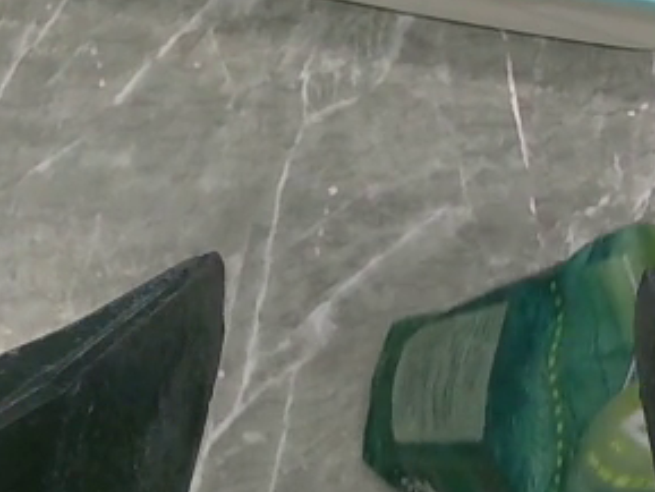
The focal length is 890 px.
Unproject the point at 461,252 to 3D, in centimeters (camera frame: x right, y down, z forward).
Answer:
(6.4, 0.3, 42.0)

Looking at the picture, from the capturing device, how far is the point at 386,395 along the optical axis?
1.211 feet

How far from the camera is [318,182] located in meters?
0.413

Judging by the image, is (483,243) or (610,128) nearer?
(483,243)

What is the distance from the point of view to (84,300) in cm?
38.0

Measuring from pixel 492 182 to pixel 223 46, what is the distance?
0.474ft

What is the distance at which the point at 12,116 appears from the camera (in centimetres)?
39.2

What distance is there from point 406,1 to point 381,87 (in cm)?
4.3

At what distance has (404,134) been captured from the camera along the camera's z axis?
42.9 centimetres

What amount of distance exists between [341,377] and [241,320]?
49 millimetres

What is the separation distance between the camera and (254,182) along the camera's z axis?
1.336 ft

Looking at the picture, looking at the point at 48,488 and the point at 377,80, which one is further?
the point at 377,80

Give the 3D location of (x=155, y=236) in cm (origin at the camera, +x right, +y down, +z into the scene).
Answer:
(-7.1, -0.5, 39.2)

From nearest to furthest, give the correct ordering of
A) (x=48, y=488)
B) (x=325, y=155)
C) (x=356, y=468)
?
1. (x=48, y=488)
2. (x=356, y=468)
3. (x=325, y=155)

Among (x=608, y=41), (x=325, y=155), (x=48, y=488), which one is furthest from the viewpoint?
(x=608, y=41)

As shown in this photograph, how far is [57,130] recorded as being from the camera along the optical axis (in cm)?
39.4

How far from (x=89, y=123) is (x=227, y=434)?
14.5 centimetres

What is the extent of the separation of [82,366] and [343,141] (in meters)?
0.326

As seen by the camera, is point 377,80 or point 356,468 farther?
point 377,80

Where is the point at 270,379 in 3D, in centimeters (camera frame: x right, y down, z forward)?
(-2.2, 5.6, 38.8)

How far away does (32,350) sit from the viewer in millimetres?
110

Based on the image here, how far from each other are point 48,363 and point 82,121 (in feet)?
1.016

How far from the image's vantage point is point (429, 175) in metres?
0.426
